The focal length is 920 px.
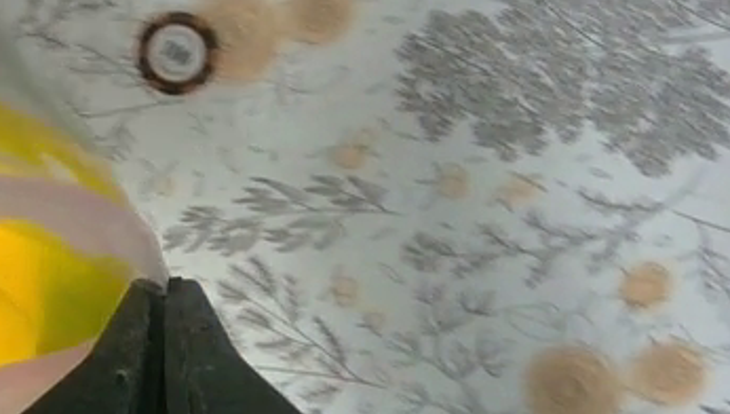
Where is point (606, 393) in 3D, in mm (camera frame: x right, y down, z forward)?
(103, 82, 433)

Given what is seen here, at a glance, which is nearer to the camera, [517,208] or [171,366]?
[171,366]

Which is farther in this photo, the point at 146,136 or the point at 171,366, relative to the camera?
the point at 146,136

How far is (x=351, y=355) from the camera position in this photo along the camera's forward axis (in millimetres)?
434

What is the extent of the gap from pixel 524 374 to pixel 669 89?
13.9 cm

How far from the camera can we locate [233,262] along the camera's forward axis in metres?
0.433

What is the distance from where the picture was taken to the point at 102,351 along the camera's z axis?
0.107 metres

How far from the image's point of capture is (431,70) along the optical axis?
16.83 inches

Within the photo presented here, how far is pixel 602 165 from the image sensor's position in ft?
1.405

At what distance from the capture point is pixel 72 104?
43.1 cm

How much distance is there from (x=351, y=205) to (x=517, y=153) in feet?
0.252

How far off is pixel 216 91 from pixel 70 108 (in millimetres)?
73

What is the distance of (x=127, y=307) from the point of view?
127 millimetres

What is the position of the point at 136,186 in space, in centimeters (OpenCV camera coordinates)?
(-11.1, -1.0, 43.3)

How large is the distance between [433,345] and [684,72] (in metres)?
0.160

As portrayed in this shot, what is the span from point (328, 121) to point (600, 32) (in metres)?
0.123

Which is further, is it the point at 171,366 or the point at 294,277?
the point at 294,277

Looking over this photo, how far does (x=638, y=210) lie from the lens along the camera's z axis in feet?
1.406

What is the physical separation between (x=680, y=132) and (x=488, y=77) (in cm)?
8.3

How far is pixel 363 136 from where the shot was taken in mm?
429

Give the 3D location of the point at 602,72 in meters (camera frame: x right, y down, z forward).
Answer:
(0.100, -0.059, 0.426)
